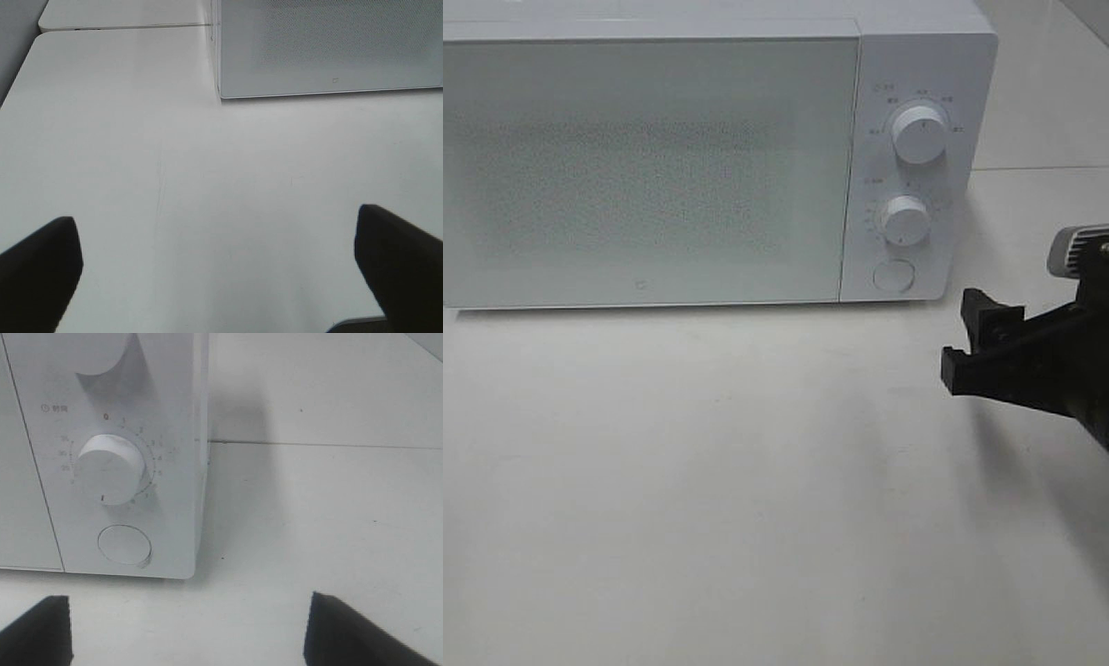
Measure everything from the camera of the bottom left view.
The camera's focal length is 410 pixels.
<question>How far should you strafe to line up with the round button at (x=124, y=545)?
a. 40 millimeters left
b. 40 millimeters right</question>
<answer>a. 40 millimeters left</answer>
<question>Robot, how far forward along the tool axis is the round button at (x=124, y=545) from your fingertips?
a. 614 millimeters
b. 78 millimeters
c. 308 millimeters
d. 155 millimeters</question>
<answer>d. 155 millimeters</answer>
